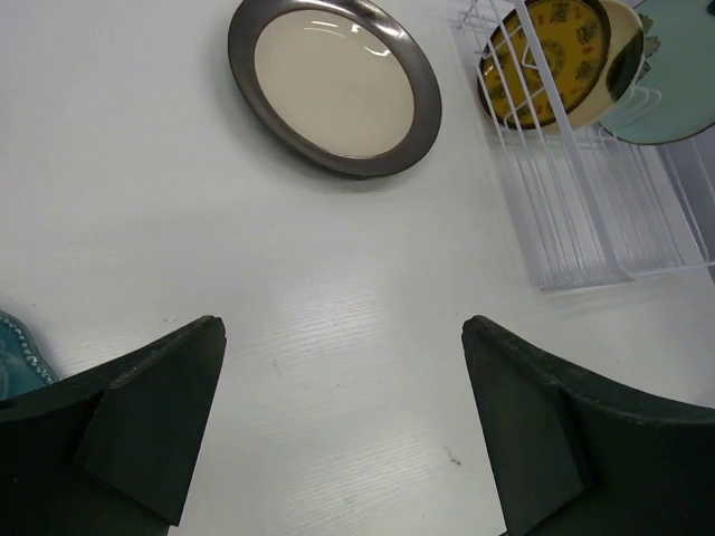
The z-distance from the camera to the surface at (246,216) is 14.5 in.
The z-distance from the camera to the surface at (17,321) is 10.5 in.
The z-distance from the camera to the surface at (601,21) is 17.5 in.
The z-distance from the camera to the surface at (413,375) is 15.4 in.
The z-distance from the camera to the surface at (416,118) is 18.3 in.
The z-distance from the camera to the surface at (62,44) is 13.6 in.
